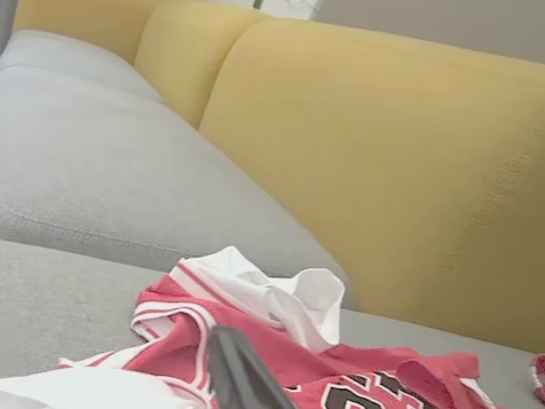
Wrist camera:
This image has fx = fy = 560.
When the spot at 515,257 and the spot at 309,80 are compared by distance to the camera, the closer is the spot at 515,257.
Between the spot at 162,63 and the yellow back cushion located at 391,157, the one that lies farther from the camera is the spot at 162,63.
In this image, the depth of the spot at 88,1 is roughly 243.4 cm.
